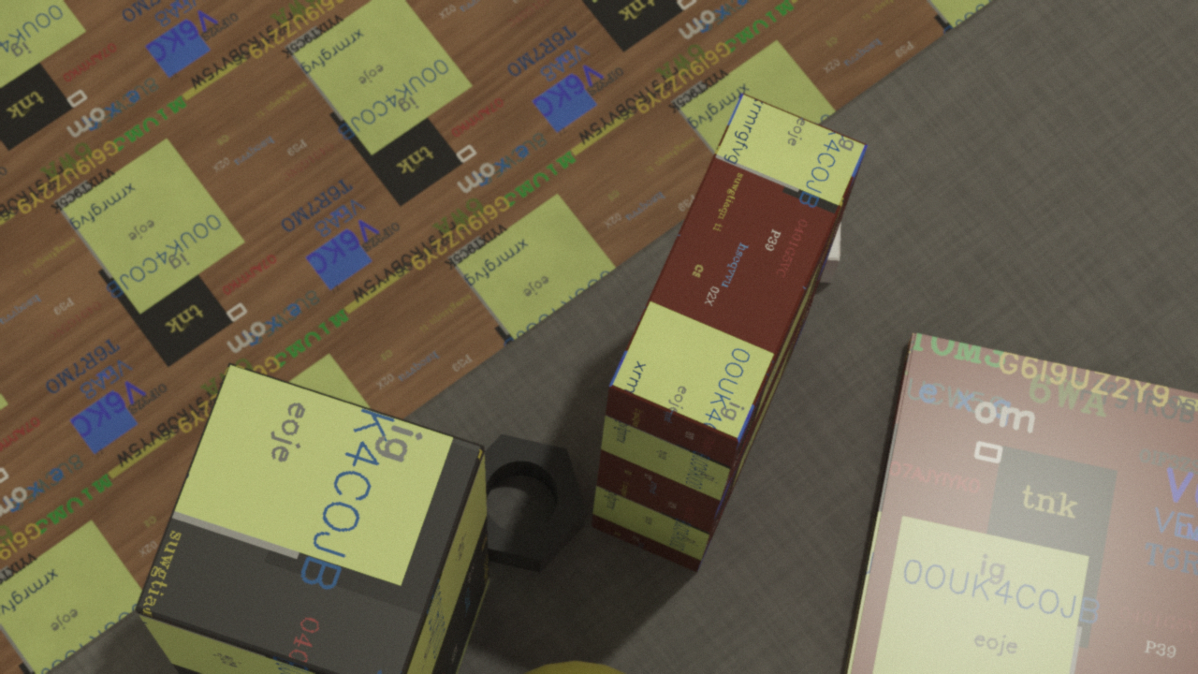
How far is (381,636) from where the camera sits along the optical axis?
72.6cm

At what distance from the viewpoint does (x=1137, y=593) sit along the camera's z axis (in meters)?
0.911

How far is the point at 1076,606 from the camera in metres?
0.909

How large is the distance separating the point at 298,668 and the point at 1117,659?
0.303 metres

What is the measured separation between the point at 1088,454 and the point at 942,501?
5.2 centimetres

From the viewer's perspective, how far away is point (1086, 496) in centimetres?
92.0

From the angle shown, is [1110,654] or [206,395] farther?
[206,395]

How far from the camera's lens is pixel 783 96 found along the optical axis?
5.660ft

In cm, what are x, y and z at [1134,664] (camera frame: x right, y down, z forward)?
(17.6, 10.7, 90.4)

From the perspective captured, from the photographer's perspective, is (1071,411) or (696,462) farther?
(1071,411)

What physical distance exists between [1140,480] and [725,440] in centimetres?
22.2

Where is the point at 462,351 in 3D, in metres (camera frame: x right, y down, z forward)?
(-0.083, 0.009, 1.671)

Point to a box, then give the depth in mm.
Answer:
(720, 329), 761 mm

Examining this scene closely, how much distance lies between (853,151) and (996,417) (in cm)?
18.1

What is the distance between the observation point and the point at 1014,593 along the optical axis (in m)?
0.910

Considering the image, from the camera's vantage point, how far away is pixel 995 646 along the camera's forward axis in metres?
0.905

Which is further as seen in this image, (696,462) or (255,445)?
(696,462)

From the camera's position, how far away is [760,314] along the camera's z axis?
2.501 feet
